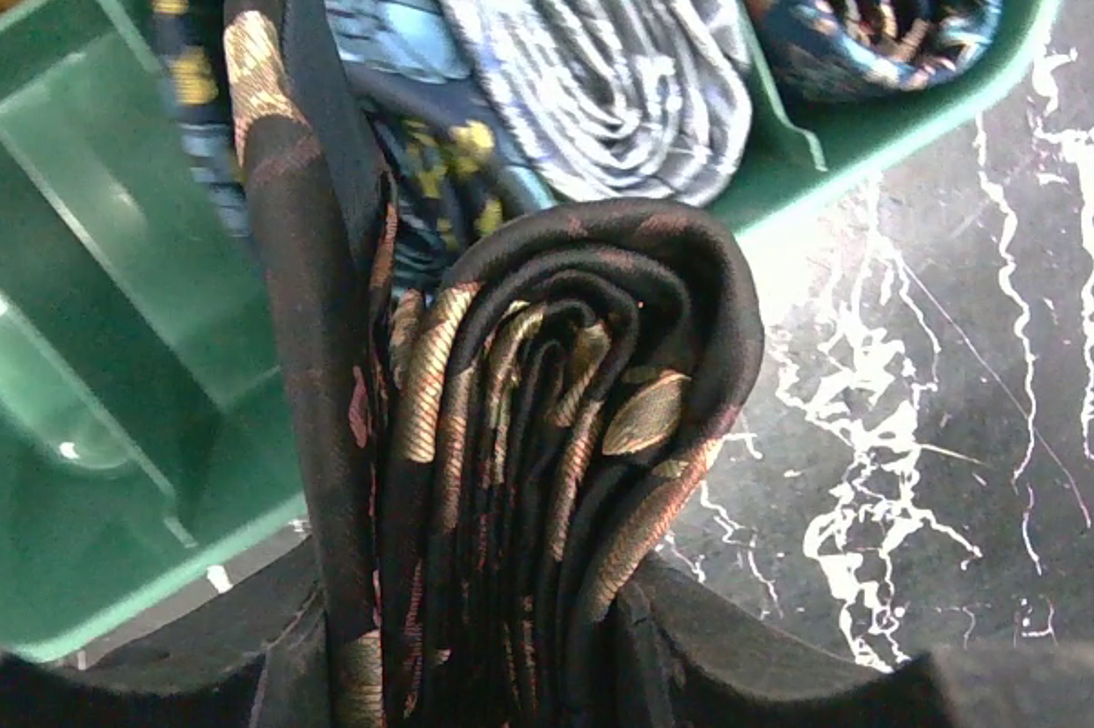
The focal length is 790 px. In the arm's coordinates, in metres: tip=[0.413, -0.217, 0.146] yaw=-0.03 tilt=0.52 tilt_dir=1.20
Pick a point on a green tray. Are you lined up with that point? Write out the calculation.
Green tray: pixel (19, 448)
Where the gripper would land: (482, 505)
Error right in the image ≈ -0.127 m
Error up in the image ≈ -0.030 m (as if seen from straight overhead; perspective puts the point's pixel above the landing spot)
Image right, in the arm's axes = (cos(yaw), sin(yaw)) = (cos(-0.03), sin(-0.03)) = (1.000, -0.030)
Image up, in the arm's axes = (-sin(yaw), cos(yaw)) = (0.030, 1.000)
Move = error right * image right + error up * image up = -0.127 * (1.000, -0.030) + (-0.030) * (0.030, 1.000) = (-0.128, -0.026) m
New position = tip + move = (0.413, -0.217) + (-0.128, -0.026) = (0.285, -0.243) m
Distance to move = sqrt((-0.128)^2 + (-0.026)^2) = 0.131 m
Lined up (within 0.02 m)? 0.131 >= 0.02, so no
